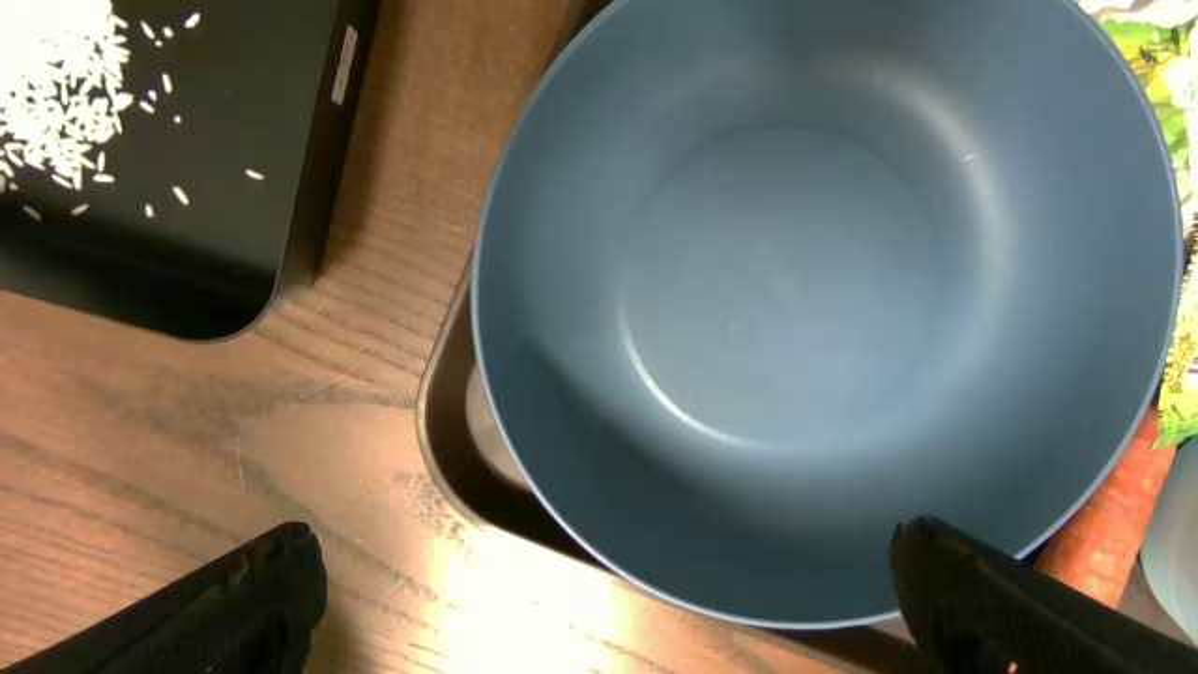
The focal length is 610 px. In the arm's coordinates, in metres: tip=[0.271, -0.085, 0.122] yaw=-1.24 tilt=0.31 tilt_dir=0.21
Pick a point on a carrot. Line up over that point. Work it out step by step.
Carrot: pixel (1092, 551)
Going straight down, the gripper lands at: (588, 386)
Offset right in the picture ≈ 0.181 m
Offset up in the picture ≈ -0.058 m
Picture right, in the arm's axes = (cos(yaw), sin(yaw)) = (cos(-1.24), sin(-1.24)) = (0.325, -0.946)
Picture up, in the arm's axes = (-sin(yaw), cos(yaw)) = (0.946, 0.325)
Move = offset right · picture right + offset up · picture up = 0.181 · (0.325, -0.946) + (-0.058) · (0.946, 0.325) = (0.004, -0.190) m
Goal = tip + move = (0.271, -0.085) + (0.004, -0.190) = (0.275, -0.275) m
Distance to move = √(0.004² + (-0.190)²) = 0.190 m
Lined up before moving (within 0.02 m)? 0.190 ≥ 0.02, so no
